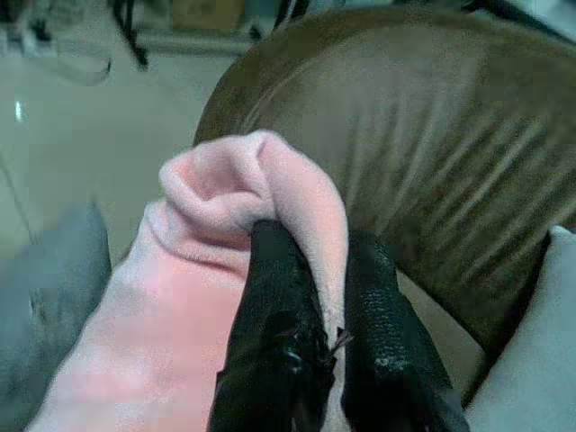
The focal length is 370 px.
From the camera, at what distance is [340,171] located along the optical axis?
0.508 meters

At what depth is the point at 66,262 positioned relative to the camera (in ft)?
1.451

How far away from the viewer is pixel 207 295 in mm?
112

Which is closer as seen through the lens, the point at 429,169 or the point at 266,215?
the point at 266,215

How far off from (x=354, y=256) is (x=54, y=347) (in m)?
0.444

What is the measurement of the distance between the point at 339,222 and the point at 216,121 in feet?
1.299

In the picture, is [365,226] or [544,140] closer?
[544,140]

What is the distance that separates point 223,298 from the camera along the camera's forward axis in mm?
112

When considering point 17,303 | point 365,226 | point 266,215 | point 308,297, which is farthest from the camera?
point 365,226

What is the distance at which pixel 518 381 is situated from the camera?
1.186 feet

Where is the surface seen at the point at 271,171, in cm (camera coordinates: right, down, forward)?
(-0.5, -1.0, 9.1)

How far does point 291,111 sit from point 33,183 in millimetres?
785

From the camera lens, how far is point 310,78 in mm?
430

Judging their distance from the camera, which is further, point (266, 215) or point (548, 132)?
point (548, 132)

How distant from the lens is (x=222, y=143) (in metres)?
0.103

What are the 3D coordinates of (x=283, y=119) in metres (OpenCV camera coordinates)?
(-0.008, -0.112, 0.434)

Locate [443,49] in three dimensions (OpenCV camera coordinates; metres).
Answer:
(0.201, -0.215, 0.476)

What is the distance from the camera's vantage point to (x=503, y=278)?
512 mm

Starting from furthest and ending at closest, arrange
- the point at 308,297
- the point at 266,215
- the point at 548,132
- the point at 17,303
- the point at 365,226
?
the point at 365,226 → the point at 548,132 → the point at 17,303 → the point at 266,215 → the point at 308,297

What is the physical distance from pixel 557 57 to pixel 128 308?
1.961 ft

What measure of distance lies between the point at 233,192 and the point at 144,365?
0.054 metres

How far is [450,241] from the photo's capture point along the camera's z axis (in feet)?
1.766

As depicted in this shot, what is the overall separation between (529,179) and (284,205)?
0.517 metres
